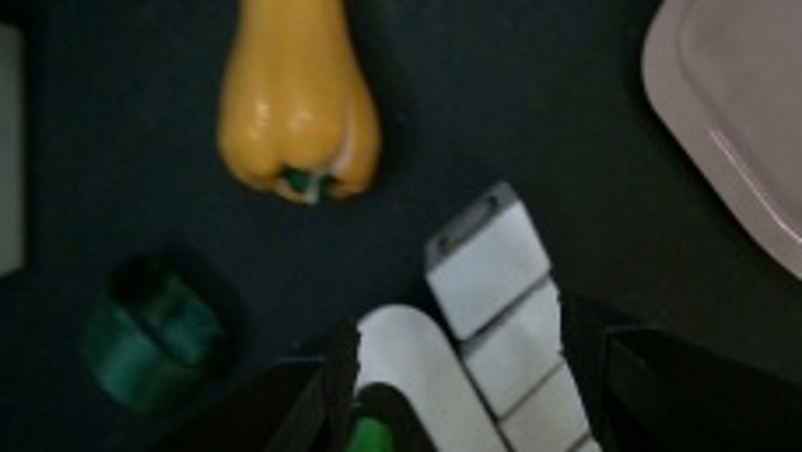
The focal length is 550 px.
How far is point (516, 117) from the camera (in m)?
0.21
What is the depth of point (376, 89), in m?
0.21
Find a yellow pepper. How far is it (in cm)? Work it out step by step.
Location: (295, 120)
Edges: (225, 89), (356, 63)
Span in the image = sqrt((356 - 225)^2 + (89 - 63)^2) = 134 px
True span ≈ 4.1 cm
Depth = focal length * true span / span in the image = 550 * 4.1 / 134 = 16.8 cm
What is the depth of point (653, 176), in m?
0.22
